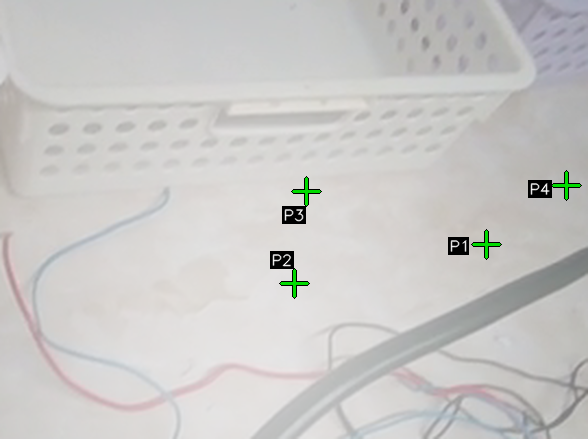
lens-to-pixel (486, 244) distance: 488 millimetres
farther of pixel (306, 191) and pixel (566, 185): Pixel (566, 185)
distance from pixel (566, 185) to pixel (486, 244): 82 millimetres
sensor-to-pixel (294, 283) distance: 425 millimetres
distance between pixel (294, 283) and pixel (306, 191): 59 millimetres
